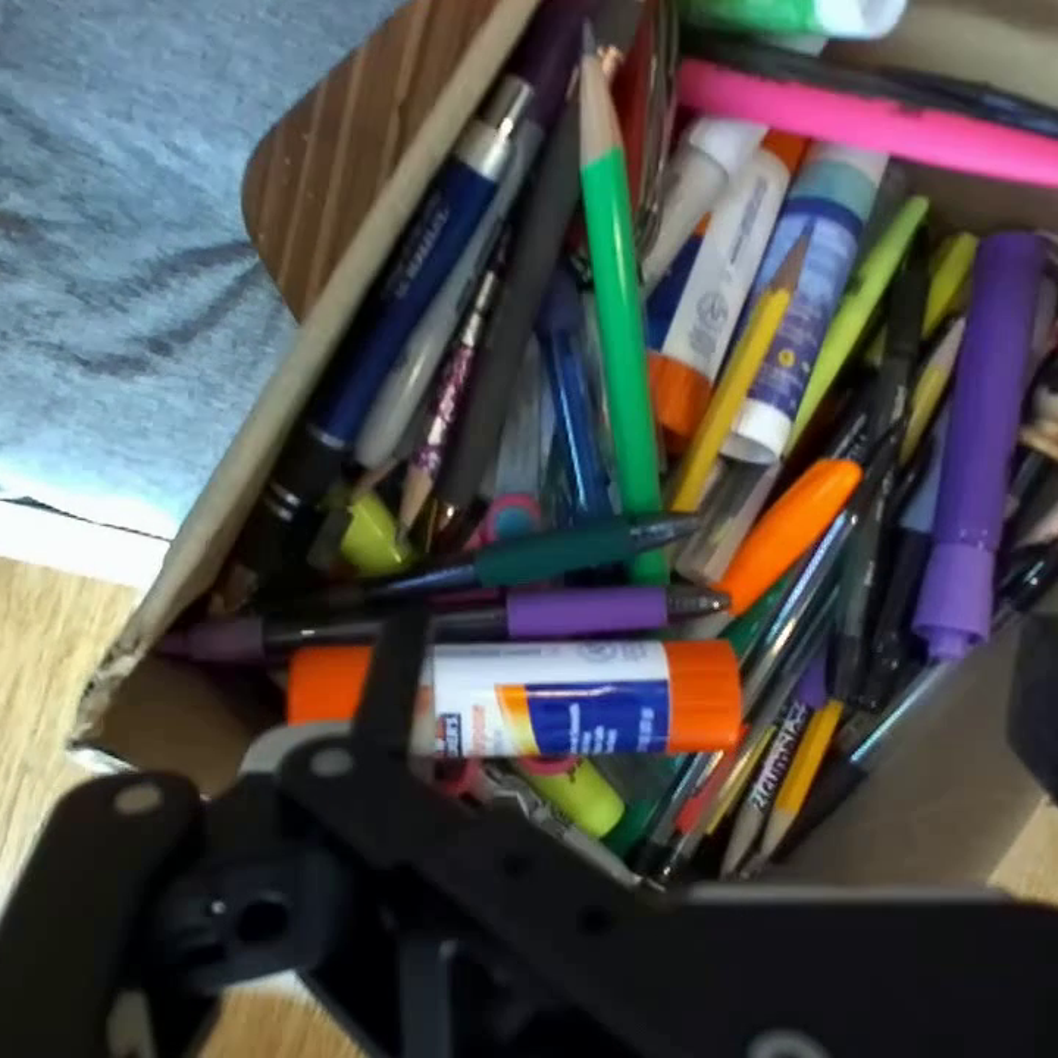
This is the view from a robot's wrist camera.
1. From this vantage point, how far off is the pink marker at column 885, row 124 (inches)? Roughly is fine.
9 in
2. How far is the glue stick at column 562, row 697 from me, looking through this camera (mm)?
248 mm
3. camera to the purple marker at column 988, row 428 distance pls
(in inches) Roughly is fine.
11 in
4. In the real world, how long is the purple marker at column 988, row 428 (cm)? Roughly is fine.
12 cm
